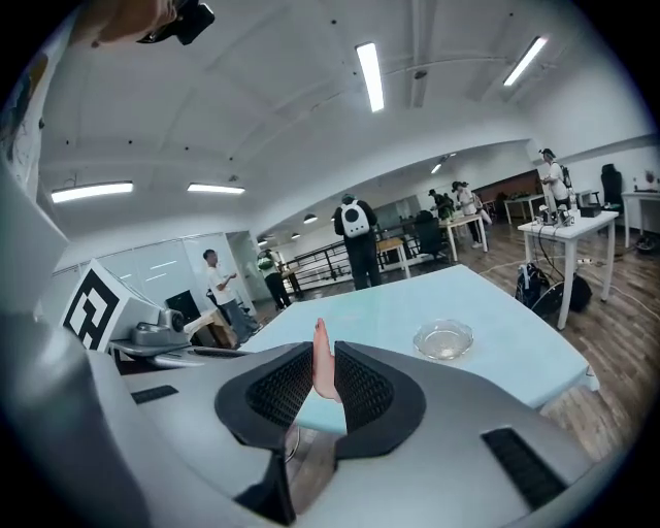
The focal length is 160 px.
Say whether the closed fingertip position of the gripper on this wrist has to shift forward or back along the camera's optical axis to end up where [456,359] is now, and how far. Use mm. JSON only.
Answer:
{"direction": "forward", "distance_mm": 169}

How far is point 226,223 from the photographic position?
342.2 cm

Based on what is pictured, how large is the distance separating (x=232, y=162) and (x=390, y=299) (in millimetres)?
3978

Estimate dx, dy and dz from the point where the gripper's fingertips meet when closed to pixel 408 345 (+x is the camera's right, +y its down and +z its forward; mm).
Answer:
(240, 183, 291)

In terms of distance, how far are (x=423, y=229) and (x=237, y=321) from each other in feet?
11.795

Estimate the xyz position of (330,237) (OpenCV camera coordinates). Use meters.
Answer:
(0.043, -0.897, 5.036)

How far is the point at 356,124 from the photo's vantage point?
2637 millimetres

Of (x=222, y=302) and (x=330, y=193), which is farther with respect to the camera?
(x=330, y=193)

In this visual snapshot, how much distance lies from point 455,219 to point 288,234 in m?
4.800

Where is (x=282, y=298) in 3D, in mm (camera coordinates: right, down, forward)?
(-1007, 715, 3215)

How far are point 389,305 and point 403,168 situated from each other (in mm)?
3319

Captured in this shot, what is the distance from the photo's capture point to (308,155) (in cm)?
310.7

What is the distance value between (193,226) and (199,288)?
4.400ft

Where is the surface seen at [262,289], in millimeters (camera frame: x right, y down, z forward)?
(-1949, 706, 4323)

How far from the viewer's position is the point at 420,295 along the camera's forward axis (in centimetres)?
63.3

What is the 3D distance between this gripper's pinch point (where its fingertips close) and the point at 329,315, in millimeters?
706

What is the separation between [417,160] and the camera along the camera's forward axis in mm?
2568

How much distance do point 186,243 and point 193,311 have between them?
5.204ft

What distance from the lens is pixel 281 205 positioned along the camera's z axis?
12.169 feet

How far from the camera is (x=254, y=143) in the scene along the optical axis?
252.4cm

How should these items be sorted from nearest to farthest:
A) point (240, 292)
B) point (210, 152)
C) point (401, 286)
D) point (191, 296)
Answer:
point (401, 286), point (191, 296), point (210, 152), point (240, 292)

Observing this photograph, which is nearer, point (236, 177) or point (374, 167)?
point (236, 177)

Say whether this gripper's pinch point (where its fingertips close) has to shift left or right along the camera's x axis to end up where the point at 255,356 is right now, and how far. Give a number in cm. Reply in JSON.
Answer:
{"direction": "left", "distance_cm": 3.7}

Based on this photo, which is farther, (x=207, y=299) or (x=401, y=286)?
(x=207, y=299)

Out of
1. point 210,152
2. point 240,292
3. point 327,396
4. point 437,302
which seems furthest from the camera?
point 240,292

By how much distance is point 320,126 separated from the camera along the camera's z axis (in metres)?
2.673

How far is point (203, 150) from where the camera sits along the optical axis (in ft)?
6.699
